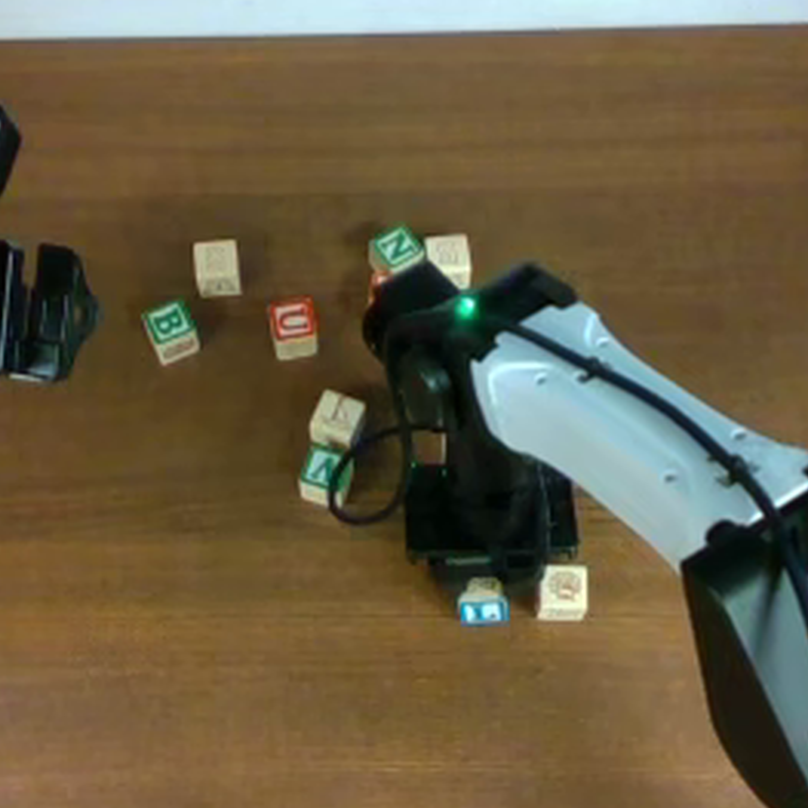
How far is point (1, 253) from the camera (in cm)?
66.9
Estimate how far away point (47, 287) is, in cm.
69.3
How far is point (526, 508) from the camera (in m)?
0.79
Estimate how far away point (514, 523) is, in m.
0.80
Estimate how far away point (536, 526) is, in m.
0.82
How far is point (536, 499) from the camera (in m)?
0.79
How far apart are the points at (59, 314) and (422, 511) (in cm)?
25.6
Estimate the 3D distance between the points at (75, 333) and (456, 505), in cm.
23.2
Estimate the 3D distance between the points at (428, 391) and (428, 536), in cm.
16.0
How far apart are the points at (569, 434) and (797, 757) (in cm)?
17.2
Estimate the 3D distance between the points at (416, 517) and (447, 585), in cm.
4.4
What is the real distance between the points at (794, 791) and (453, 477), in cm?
30.5
